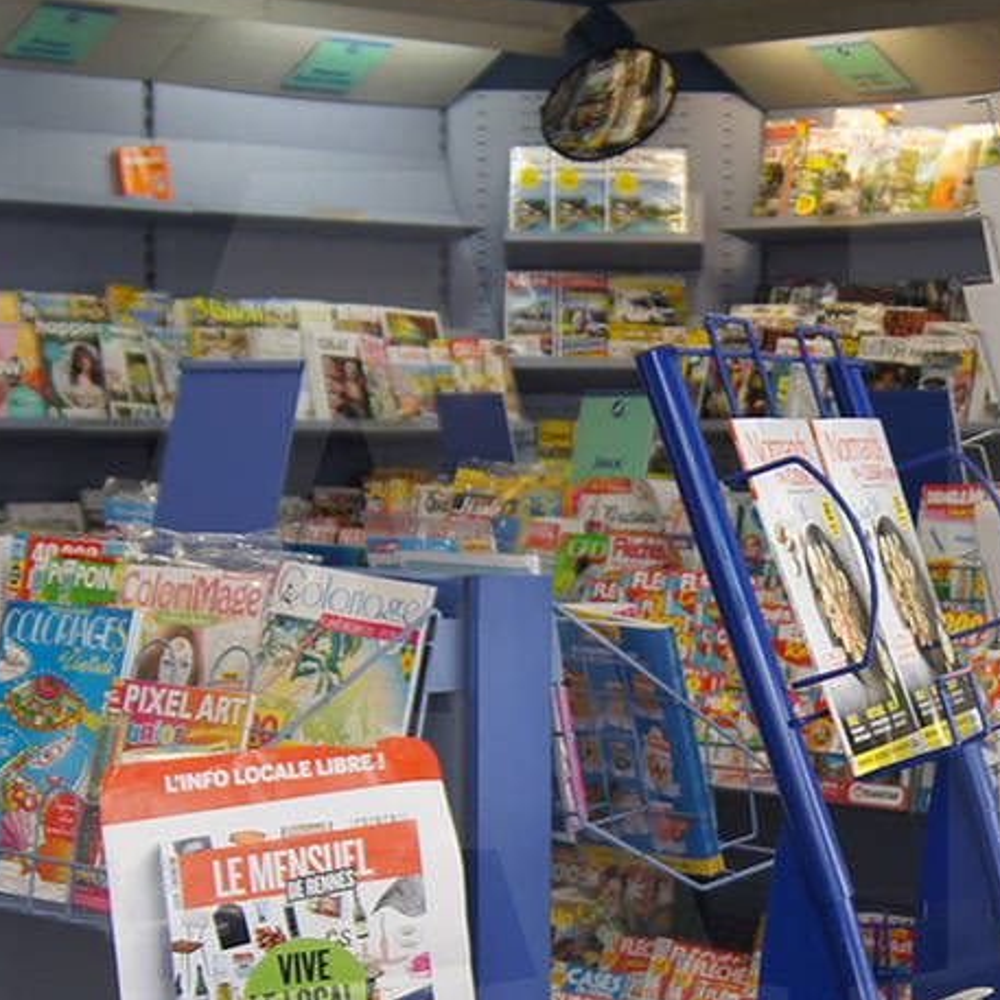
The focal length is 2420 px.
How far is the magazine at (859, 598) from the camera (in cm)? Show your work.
Edge pixels: (802, 419), (913, 762)
Physical size ≈ 30.6 cm
Size in the image = √((913 - 802)² + (762 - 419)²) = 361 px
Depth = focal length · physical size / size in the image = 2420 · 30.6 / 361 = 205.1 cm
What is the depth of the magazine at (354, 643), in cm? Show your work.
Edge pixels: (258, 655), (427, 655)
Physical size ≈ 15.6 cm
Size in the image = 427 - 258 = 169 px
Depth = focal length · physical size / size in the image = 2420 · 15.6 / 169 = 223.4 cm
